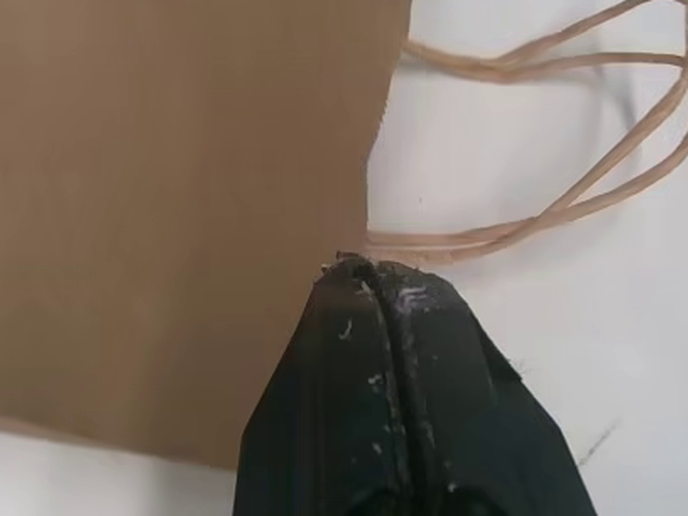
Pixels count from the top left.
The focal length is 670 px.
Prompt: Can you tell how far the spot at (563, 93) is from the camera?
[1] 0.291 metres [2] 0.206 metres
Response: [2]

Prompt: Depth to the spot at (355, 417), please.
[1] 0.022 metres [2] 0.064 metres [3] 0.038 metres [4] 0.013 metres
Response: [2]

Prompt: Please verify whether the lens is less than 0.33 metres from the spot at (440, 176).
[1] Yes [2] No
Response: [1]

